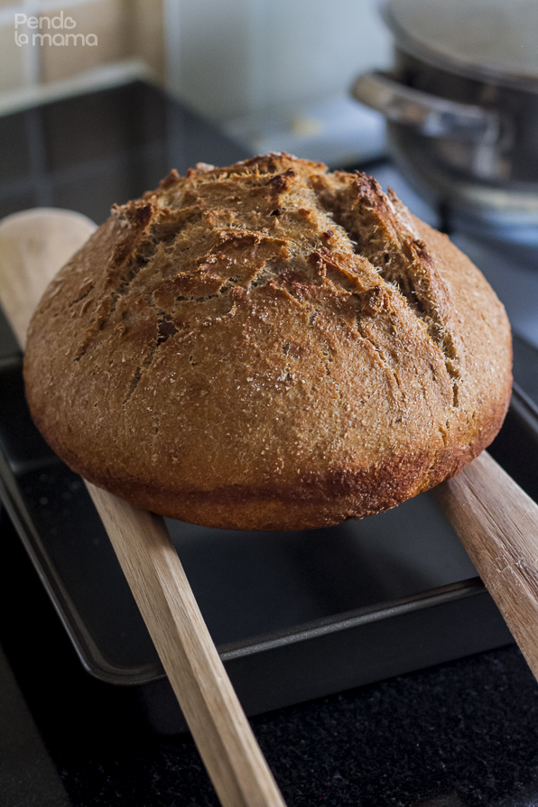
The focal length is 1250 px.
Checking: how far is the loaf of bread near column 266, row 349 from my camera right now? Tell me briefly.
The loaf of bread near column 266, row 349 sits about 52.4 cm away.
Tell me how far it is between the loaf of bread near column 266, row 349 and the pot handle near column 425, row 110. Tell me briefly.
That's roughly 31.7 cm.
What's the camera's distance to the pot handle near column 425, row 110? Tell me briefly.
It's roughly 77.9 cm from the lens.
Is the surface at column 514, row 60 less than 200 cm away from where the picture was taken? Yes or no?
Yes
